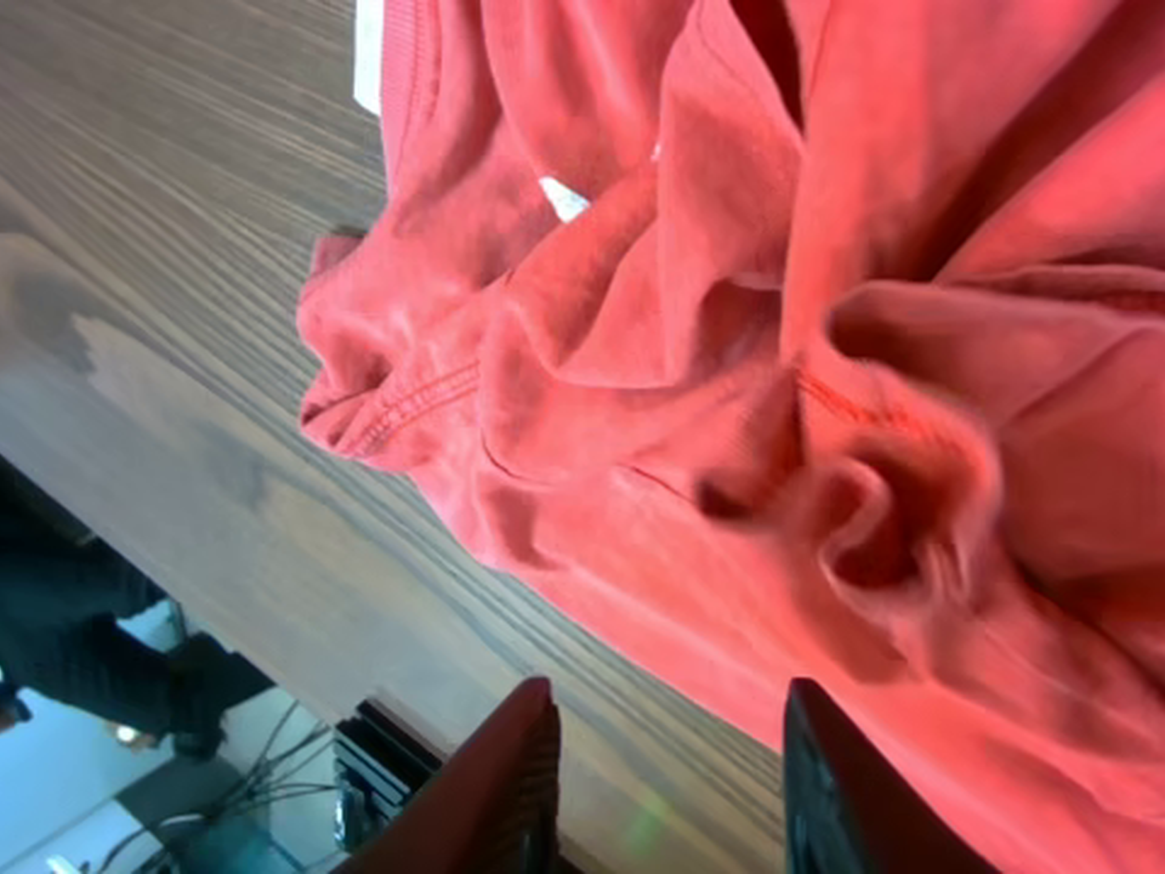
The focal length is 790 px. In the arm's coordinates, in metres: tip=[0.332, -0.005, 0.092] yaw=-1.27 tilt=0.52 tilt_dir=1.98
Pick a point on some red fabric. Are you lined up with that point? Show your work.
Red fabric: at (935, 416)
Where the gripper would land: (871, 443)
Offset right in the picture ≈ 0.011 m
Offset up in the picture ≈ 0.009 m
Picture right, in the arm's axes = (cos(yaw), sin(yaw)) = (cos(-1.27), sin(-1.27)) = (0.296, -0.955)
Picture up, in the arm's axes = (-sin(yaw), cos(yaw)) = (0.955, 0.296)
Move = offset right · picture right + offset up · picture up = 0.011 · (0.296, -0.955) + 0.009 · (0.955, 0.296) = (0.012, -0.008) m
Target = tip + move = (0.332, -0.005) + (0.012, -0.008) = (0.344, -0.013) m
Distance to move = √(0.012² + (-0.008)²) = 0.014 m
Lined up (within 0.02 m)? 0.014 < 0.02, so yes
